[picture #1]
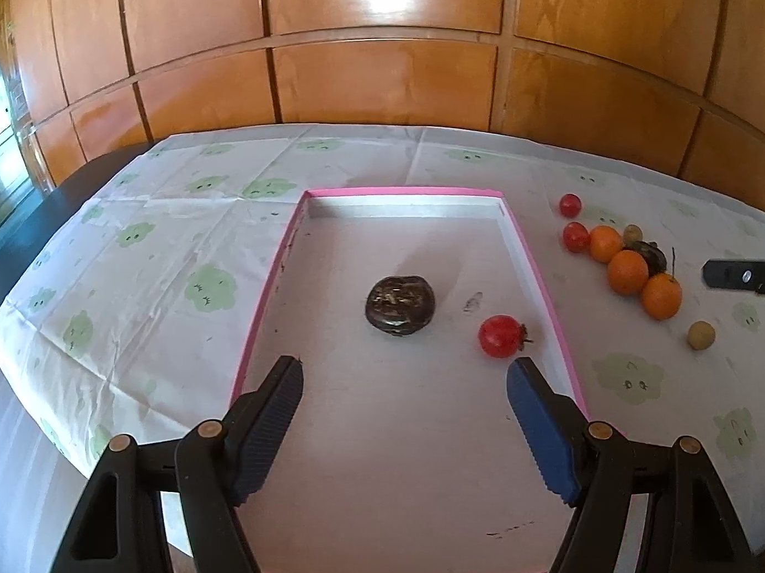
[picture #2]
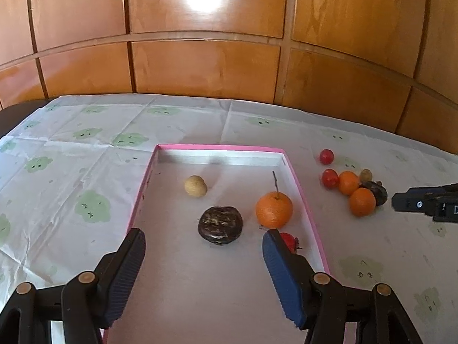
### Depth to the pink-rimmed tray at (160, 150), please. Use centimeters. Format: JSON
{"estimate_cm": 32.1}

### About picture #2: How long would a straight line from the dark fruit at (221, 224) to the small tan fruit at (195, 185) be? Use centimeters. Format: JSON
{"estimate_cm": 6.4}

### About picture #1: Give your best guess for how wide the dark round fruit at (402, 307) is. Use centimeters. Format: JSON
{"estimate_cm": 4.5}

